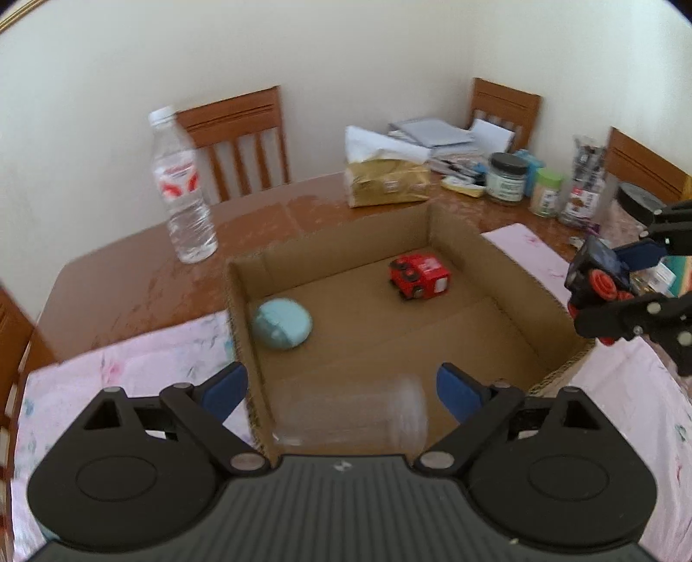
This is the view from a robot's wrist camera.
Find the depth of the cardboard box at (496, 323). Give it in centimetres. Answer: 28.9 centimetres
Ignore everything else; how wide is the red toy car at (419, 276)? Give it in centimetres. Answer: 6.2 centimetres
Give me the range from the camera to the red toy car at (419, 276). Give it in centimetres. Answer: 31.2 centimetres
